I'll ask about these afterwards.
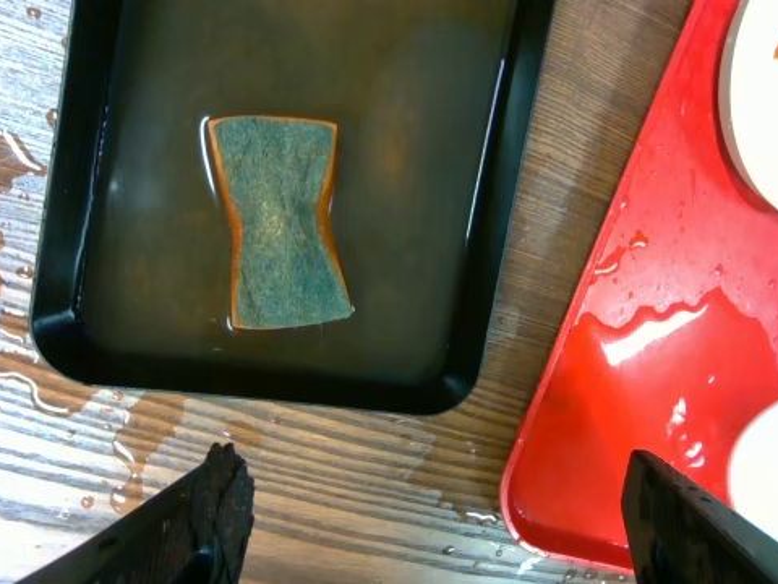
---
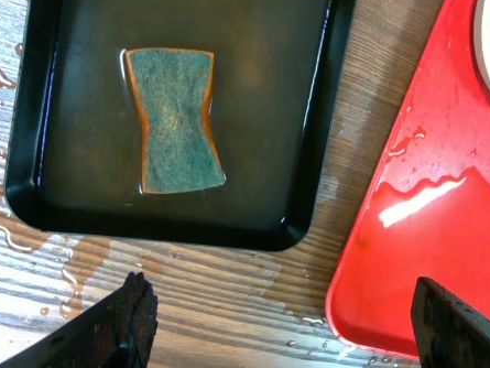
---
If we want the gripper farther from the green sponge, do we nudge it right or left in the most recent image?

right

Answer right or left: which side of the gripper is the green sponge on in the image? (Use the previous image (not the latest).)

left

